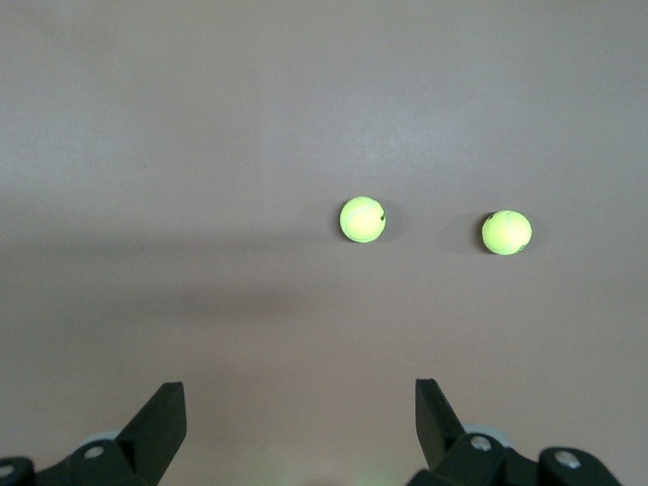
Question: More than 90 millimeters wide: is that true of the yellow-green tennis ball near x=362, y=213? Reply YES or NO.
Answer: NO

